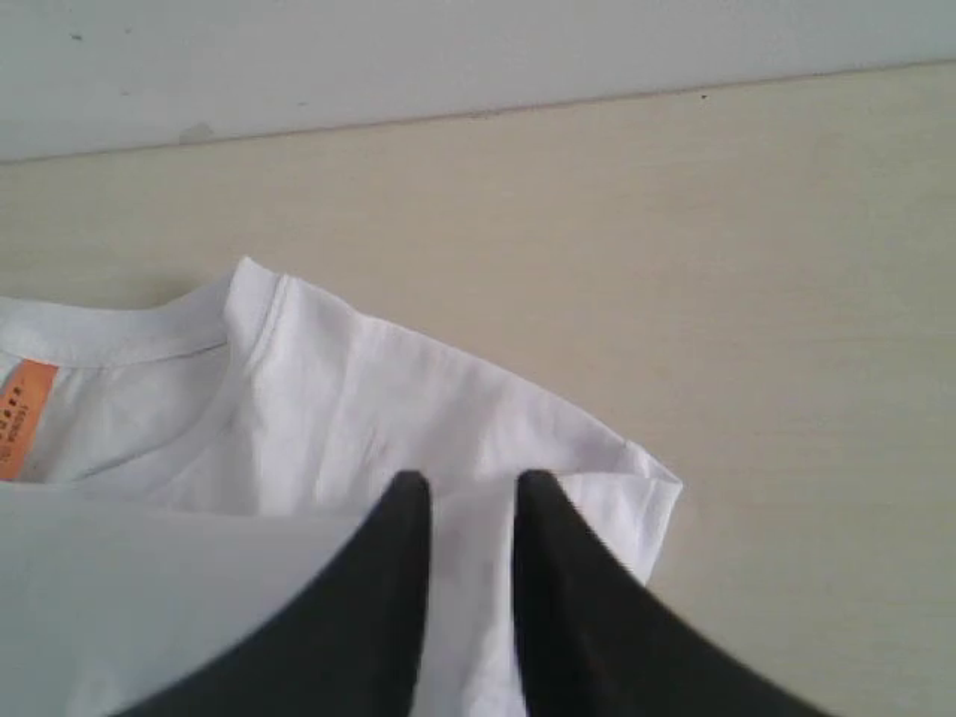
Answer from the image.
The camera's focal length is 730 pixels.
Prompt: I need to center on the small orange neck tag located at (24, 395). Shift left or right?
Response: left

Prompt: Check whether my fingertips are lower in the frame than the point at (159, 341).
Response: yes

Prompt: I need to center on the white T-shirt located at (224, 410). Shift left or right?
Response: left

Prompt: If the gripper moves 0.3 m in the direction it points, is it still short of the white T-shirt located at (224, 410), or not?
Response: no

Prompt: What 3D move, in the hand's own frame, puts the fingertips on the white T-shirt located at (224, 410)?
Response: left by 8.9 cm, then down by 5.0 cm, then forward by 14.1 cm

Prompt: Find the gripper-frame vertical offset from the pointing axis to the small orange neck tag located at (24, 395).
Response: down by 5.7 cm

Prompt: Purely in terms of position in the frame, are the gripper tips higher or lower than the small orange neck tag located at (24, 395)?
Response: lower

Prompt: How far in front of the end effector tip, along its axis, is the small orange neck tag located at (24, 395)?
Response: 17.0 cm

